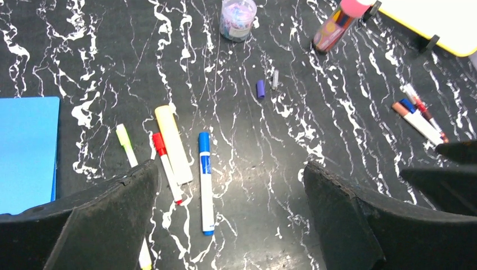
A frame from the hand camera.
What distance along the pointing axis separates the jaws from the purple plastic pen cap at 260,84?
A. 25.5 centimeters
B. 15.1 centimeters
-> A. 25.5 centimeters
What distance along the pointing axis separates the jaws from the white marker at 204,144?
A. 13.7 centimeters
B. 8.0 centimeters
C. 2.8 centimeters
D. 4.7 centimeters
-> A. 13.7 centimeters
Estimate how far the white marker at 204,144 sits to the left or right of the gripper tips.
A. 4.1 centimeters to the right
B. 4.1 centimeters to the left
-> B. 4.1 centimeters to the left
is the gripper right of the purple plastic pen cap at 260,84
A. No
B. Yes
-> A. No
